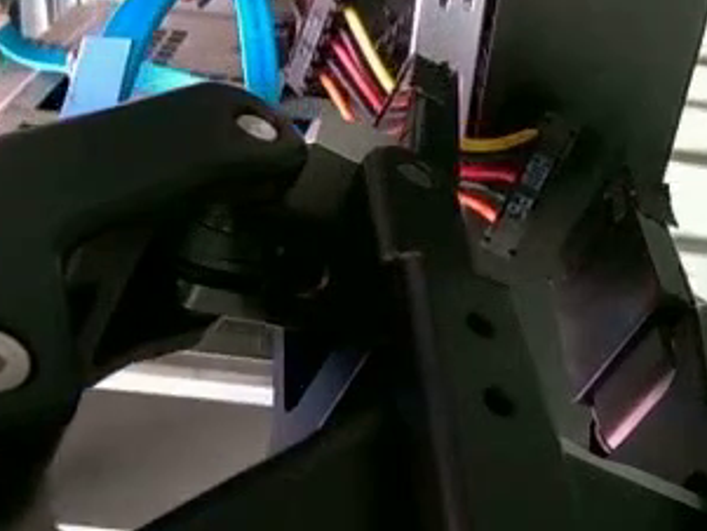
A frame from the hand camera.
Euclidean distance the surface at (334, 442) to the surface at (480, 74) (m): 0.099
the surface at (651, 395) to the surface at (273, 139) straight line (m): 0.058
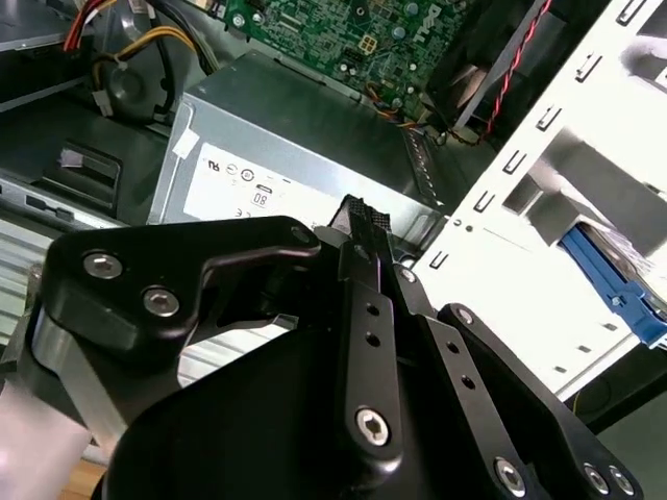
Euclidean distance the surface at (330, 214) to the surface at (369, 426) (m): 0.160
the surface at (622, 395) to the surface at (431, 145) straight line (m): 1.905
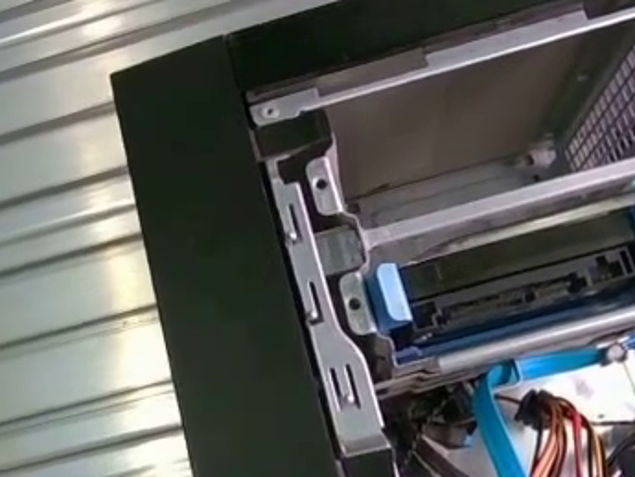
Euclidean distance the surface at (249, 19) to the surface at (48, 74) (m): 0.121
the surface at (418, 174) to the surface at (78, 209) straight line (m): 0.185
